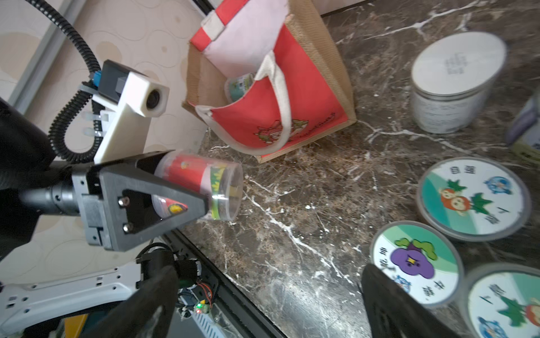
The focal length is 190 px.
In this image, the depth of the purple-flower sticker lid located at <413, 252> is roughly 21.3 cm.
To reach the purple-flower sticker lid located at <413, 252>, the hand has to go right.
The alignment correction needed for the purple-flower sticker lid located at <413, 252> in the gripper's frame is 16.2 cm right and 8.7 cm down.
